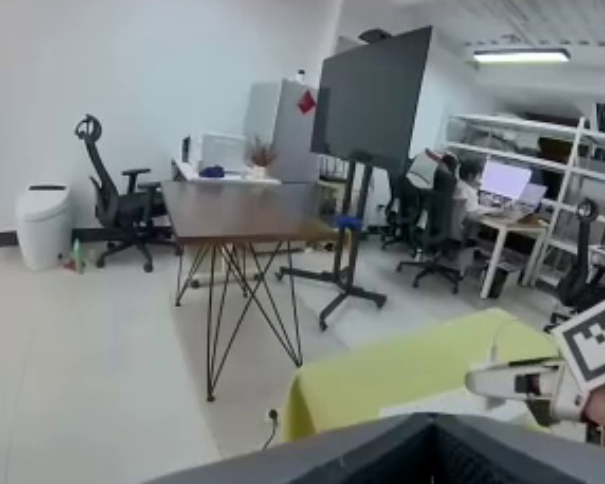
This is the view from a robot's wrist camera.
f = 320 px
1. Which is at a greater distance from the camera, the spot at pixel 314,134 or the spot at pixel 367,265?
the spot at pixel 367,265
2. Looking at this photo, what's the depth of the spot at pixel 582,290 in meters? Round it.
around 1.6 m
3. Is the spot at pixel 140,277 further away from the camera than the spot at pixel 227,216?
yes
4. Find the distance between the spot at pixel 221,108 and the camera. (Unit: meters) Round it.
around 3.0 m
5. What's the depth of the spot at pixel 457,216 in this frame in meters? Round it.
around 2.4 m
